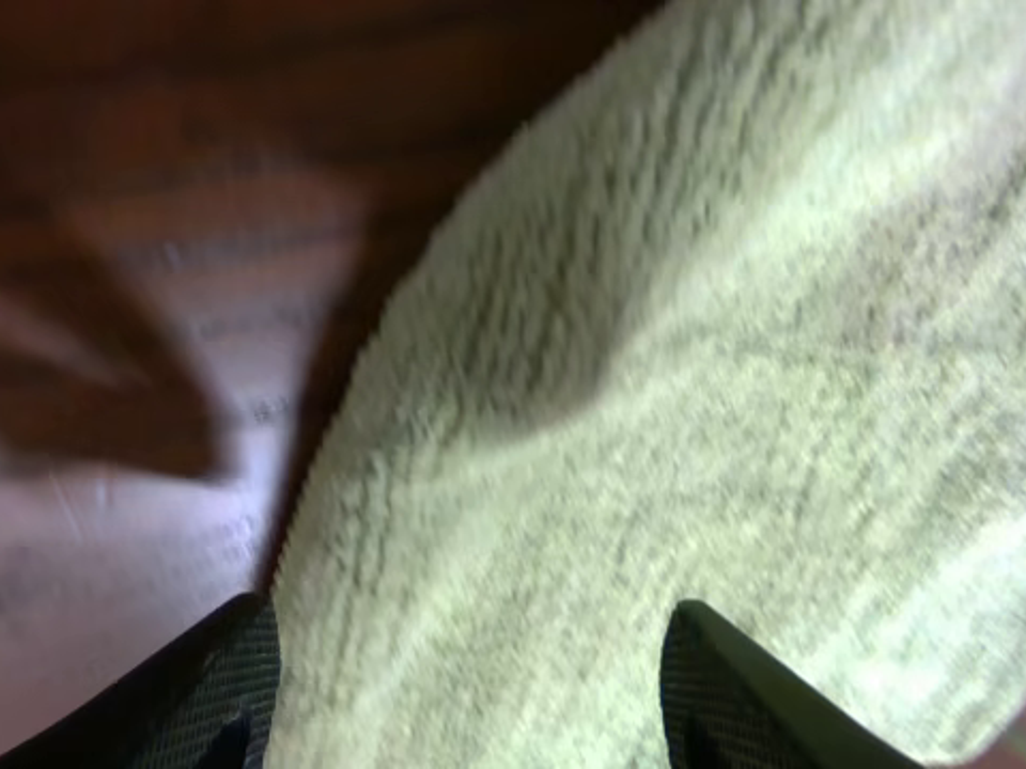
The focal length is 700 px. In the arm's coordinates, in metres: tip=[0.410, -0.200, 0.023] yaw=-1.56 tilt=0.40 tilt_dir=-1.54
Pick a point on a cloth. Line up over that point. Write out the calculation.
Cloth: at (747, 385)
Going straight down, the gripper lands at: (430, 583)
Error right in the picture: about 0.069 m
Error up in the picture: about 0.015 m
Picture right, in the arm's axes = (cos(yaw), sin(yaw)) = (cos(-1.56), sin(-1.56)) = (0.011, -1.000)
Picture up, in the arm's axes = (-sin(yaw), cos(yaw)) = (1.000, 0.011)
Move = error right * picture right + error up * picture up = 0.069 * (0.011, -1.000) + 0.015 * (1.000, 0.011) = (0.016, -0.069) m
Goal = tip + move = (0.410, -0.200) + (0.016, -0.069) = (0.426, -0.269) m
Length of the move = sqrt(0.016^2 + (-0.069)^2) = 0.071 m
Lined up before moving (within 0.02 m)? 0.071 >= 0.02, so no
